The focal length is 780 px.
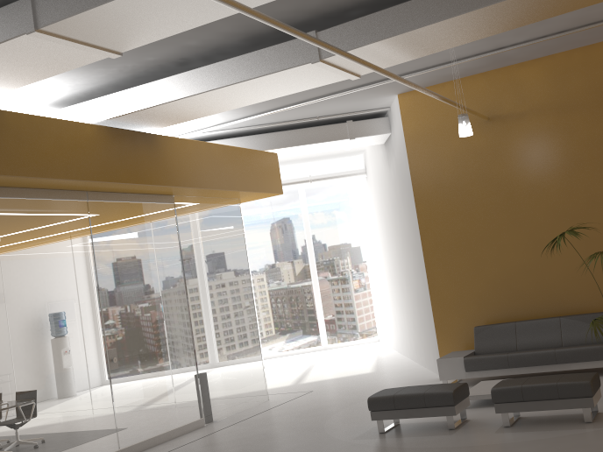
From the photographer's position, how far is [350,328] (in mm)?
20005

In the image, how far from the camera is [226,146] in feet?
38.4

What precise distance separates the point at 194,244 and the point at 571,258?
5453mm

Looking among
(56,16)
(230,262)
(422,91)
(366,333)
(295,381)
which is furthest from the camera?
(366,333)

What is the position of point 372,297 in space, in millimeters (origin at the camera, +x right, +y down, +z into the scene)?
(1852, 1849, 20064)

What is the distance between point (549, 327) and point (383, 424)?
11.5 ft

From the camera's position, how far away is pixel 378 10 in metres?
8.21

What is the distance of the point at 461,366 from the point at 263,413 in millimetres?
2925

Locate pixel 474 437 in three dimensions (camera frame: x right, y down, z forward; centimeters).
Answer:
(171, 209, 763)

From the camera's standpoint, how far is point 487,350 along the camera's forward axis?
11.1 m

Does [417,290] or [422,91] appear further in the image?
[417,290]

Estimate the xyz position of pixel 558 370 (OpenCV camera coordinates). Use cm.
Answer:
(339, 190, 1012)

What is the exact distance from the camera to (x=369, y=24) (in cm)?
777

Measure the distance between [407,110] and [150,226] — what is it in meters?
4.43

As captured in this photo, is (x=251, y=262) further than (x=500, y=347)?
Yes

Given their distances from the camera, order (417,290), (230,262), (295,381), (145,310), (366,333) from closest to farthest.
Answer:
(145,310)
(230,262)
(417,290)
(295,381)
(366,333)

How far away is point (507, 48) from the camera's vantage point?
33.9 ft

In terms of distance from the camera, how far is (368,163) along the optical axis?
17.0 meters

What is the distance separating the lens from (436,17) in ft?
24.4

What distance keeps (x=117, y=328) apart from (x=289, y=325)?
1049 centimetres

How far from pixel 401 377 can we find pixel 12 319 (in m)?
6.59

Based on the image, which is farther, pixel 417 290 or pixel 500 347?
pixel 417 290

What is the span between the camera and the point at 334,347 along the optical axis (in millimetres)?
19928
